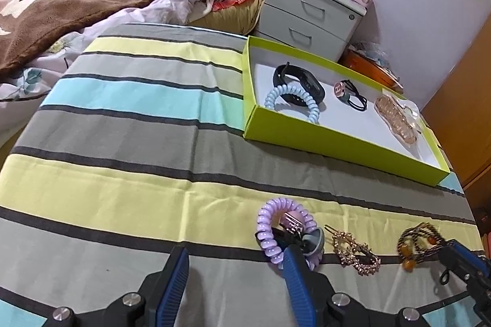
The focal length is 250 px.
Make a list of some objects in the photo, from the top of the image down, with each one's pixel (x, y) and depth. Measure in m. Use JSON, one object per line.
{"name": "black hair tie", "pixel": [362, 106], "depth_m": 0.298}
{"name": "light blue spiral hair tie", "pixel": [313, 115], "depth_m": 0.221}
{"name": "green shallow box", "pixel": [342, 132], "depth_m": 0.187}
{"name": "purple spiral hair tie", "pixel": [276, 207], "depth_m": 0.158}
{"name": "gold hair clip", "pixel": [349, 252], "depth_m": 0.167}

